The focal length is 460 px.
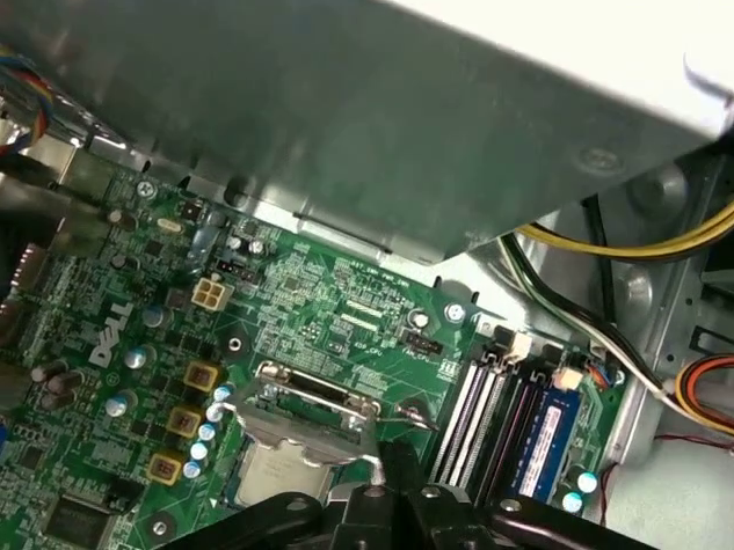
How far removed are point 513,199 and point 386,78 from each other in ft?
0.12

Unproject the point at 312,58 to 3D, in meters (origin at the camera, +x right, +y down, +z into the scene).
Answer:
(-0.008, -0.030, 0.064)

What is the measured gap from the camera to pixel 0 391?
0.16 metres

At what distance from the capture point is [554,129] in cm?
5.7

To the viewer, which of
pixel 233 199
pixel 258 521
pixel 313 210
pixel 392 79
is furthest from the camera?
pixel 233 199

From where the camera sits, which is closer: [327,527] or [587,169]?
[587,169]

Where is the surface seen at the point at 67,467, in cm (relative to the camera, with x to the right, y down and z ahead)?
(-11.5, 7.4, 17.4)

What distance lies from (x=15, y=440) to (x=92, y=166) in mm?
110

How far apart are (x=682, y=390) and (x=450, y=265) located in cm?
9.9

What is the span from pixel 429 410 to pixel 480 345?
34mm

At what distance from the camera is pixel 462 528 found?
3.50 inches

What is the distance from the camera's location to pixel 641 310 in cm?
20.4

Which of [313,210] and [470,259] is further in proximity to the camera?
[470,259]

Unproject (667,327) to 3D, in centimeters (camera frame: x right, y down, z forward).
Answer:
(13.1, 2.3, 19.8)

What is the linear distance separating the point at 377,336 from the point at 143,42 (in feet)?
0.43

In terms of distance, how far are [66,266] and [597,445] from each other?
0.747ft

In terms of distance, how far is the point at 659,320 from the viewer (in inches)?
7.97

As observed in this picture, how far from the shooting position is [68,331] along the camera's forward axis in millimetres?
178

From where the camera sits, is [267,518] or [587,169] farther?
[267,518]

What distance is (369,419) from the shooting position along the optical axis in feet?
0.58

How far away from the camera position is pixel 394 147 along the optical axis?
8.5 cm

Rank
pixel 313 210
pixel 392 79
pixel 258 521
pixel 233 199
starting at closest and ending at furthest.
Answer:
1. pixel 392 79
2. pixel 258 521
3. pixel 313 210
4. pixel 233 199

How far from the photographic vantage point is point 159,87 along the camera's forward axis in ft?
0.33
